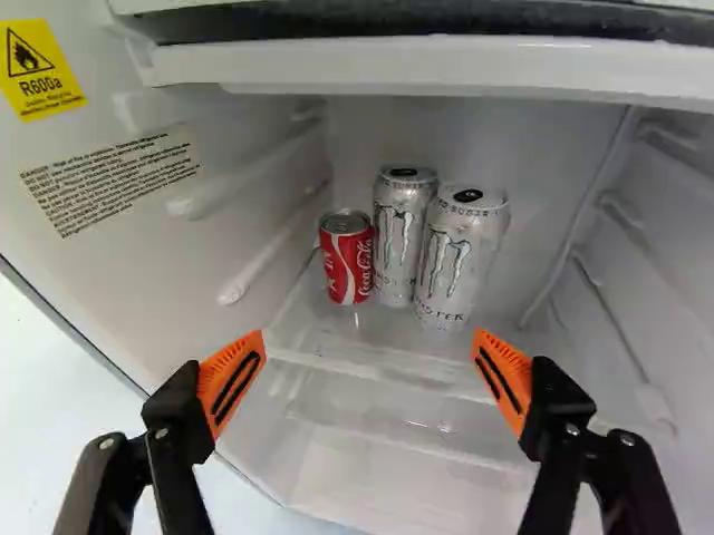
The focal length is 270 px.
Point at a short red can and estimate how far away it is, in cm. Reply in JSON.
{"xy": [346, 259], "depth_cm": 27.7}
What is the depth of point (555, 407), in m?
0.11
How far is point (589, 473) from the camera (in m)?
0.10
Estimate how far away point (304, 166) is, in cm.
32.6
